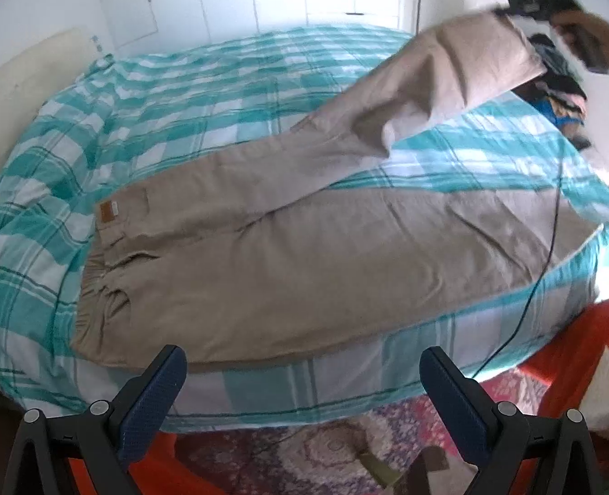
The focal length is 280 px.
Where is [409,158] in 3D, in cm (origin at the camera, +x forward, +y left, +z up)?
(48.6, -19.8, 17.0)

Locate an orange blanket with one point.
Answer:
[586, 353]

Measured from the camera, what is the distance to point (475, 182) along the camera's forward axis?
1.430 ft

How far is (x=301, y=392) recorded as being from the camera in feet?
0.91

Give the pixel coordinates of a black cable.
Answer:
(553, 239)

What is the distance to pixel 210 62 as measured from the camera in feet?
3.25

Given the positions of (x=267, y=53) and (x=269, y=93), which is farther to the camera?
(x=267, y=53)

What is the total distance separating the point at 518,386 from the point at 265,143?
965mm

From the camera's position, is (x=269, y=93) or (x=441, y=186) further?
(x=269, y=93)

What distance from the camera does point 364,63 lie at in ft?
2.63

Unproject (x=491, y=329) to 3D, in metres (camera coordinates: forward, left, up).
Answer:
(0.284, -0.236, -0.098)

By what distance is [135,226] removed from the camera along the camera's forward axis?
404mm

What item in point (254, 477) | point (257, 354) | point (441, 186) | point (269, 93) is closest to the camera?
point (257, 354)

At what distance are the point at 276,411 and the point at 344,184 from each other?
344 mm

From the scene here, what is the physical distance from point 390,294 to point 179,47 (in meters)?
2.36

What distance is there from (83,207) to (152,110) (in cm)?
40.7

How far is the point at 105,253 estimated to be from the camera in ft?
1.19

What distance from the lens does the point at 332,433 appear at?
59.8cm

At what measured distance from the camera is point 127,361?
0.839 feet
